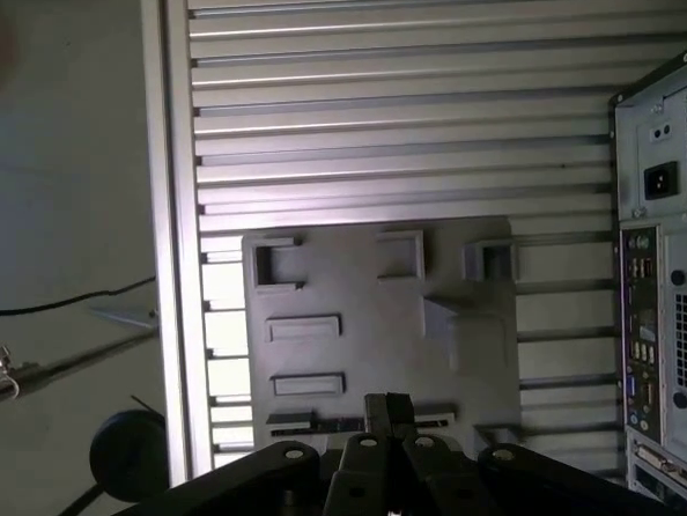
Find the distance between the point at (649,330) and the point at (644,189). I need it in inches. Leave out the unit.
4.3
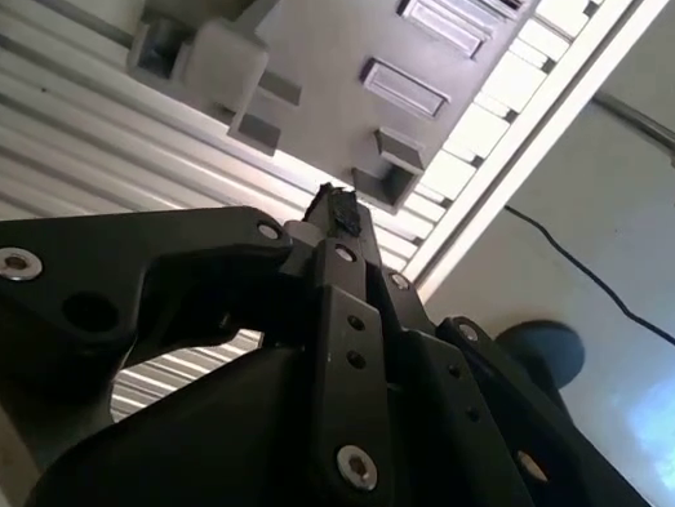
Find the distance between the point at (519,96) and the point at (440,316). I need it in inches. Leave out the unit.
47.6
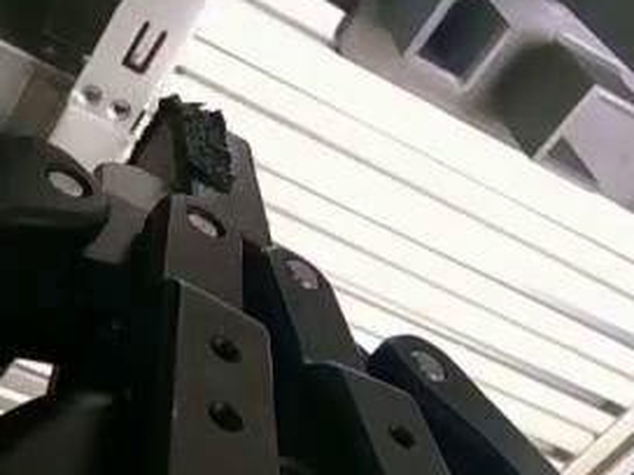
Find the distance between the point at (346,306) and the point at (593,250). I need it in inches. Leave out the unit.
4.6
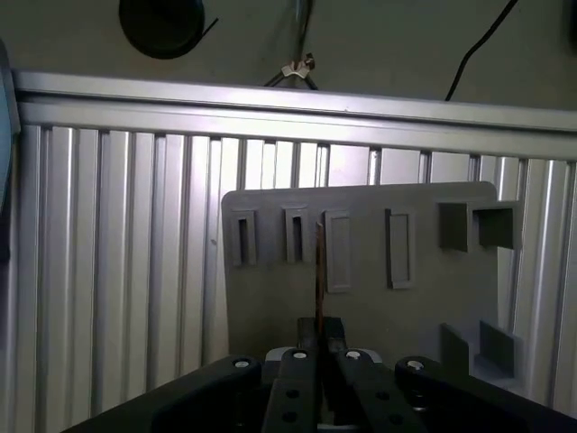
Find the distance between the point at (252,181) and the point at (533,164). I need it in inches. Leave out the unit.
8.6
